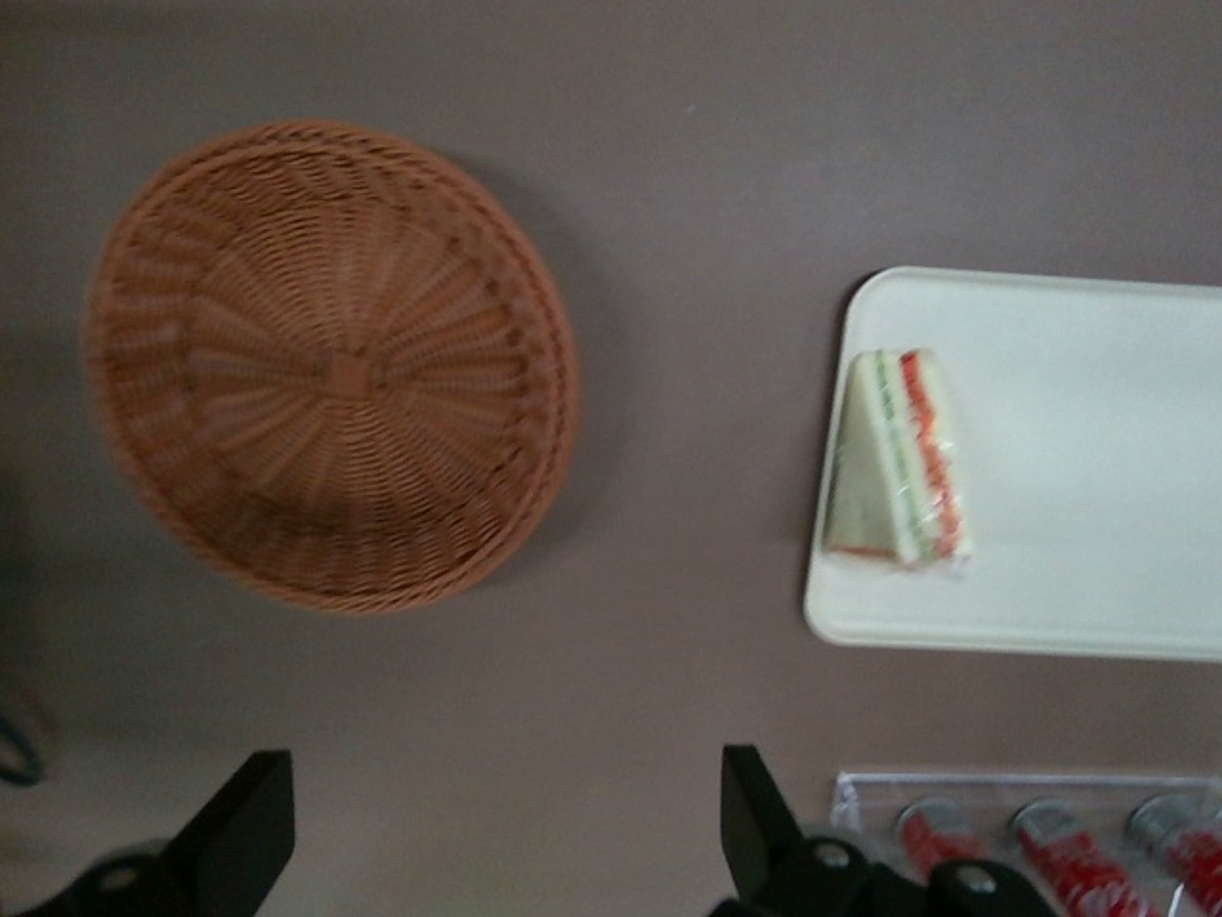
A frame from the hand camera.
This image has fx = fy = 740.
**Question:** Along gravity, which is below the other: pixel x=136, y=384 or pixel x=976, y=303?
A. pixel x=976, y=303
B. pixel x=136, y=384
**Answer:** A.

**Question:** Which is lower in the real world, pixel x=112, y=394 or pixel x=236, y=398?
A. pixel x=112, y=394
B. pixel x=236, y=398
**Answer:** B.

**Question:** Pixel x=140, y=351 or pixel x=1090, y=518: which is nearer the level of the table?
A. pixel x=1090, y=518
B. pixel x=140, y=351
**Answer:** A.

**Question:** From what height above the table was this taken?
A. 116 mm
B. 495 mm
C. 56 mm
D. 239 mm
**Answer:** B.

